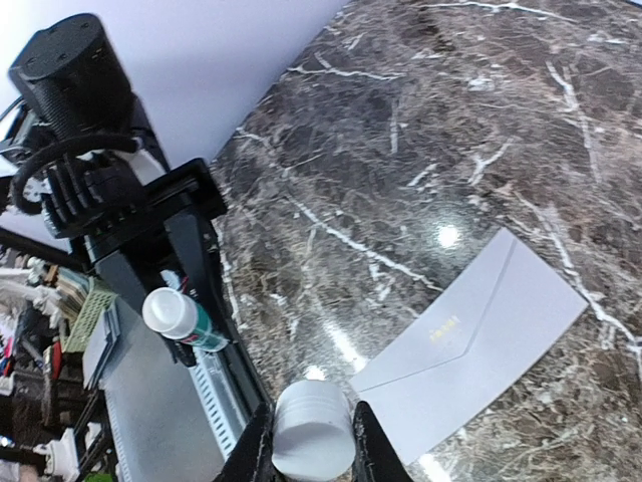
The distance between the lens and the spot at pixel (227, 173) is 63.2 cm.
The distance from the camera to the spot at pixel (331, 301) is 39.2 cm.
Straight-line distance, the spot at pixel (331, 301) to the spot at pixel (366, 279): 5.0 cm.
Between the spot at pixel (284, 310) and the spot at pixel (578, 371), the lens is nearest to the spot at pixel (578, 371).
